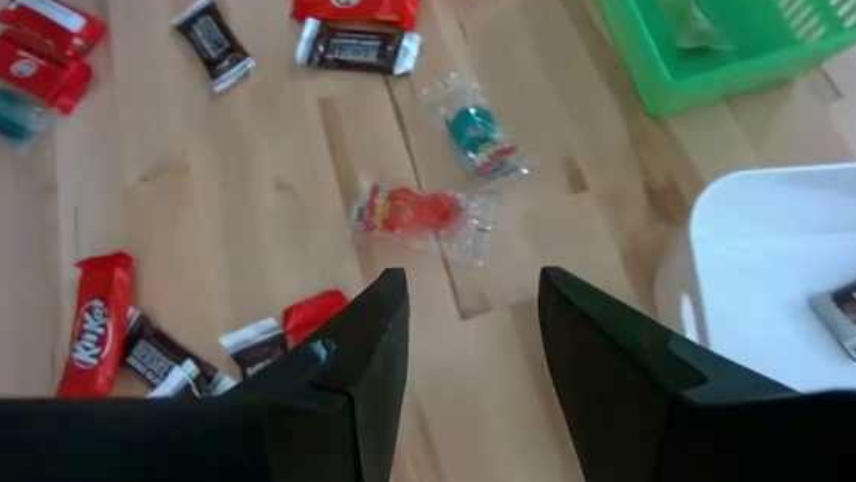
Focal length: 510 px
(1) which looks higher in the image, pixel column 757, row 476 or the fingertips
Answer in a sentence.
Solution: The fingertips are higher in the image.
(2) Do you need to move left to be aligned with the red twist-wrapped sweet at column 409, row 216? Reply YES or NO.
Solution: YES
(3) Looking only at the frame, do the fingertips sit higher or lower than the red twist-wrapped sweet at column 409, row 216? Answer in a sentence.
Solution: In the frame, the fingertips appear lower than the red twist-wrapped sweet at column 409, row 216.
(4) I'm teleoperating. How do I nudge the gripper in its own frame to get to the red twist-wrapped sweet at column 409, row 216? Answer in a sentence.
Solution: In the end effector's own frame, reaching the red twist-wrapped sweet at column 409, row 216 takes a move of 2.7 centimetres left, 4.4 centimetres down and 16.0 centimetres forward.
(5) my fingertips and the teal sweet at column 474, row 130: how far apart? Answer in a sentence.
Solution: From the end effector fingertips to the teal sweet at column 474, row 130 it is 18.9 centimetres.
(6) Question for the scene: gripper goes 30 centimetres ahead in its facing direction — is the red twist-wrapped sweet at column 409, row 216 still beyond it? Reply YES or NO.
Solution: NO
